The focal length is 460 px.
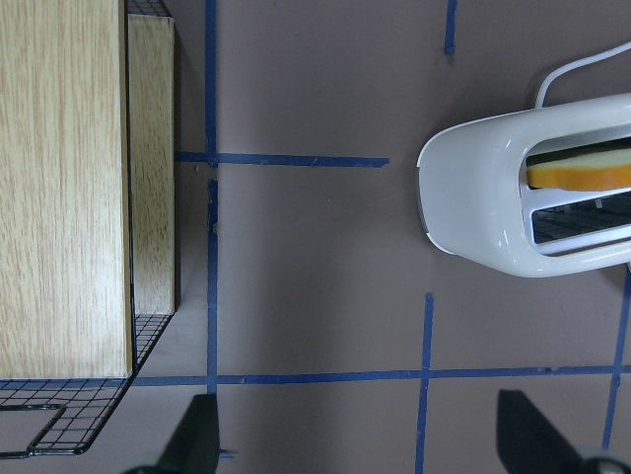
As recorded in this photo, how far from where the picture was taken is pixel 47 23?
10.83 inches

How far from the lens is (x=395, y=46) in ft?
1.486

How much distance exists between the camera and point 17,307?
0.302m

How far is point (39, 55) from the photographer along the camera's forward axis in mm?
278

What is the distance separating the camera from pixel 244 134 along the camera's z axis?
45.5 cm

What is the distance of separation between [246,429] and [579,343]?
40.9 centimetres

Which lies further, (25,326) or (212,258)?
(212,258)

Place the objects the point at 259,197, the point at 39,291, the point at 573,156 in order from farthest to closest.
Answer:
the point at 259,197, the point at 573,156, the point at 39,291

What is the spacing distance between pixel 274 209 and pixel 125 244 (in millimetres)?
193

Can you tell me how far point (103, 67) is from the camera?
28.3 cm

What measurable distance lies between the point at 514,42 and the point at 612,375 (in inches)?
16.26

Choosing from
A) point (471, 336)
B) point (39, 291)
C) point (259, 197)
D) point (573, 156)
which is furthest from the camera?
point (471, 336)

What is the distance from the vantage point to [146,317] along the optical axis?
1.553 feet

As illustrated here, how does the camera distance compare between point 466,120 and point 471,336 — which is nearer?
point 466,120

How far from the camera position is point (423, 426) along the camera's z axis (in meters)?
0.550

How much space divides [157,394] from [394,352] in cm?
26.8

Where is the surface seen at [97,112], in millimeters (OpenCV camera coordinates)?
(-141, -77, 286)

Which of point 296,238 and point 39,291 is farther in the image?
point 296,238

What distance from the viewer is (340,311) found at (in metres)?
0.511

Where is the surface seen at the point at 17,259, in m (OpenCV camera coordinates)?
(-0.197, 0.015, 0.296)

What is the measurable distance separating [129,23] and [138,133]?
9.8cm

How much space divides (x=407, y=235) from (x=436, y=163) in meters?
0.096

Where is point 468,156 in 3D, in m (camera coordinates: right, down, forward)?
(0.114, -0.062, 0.362)
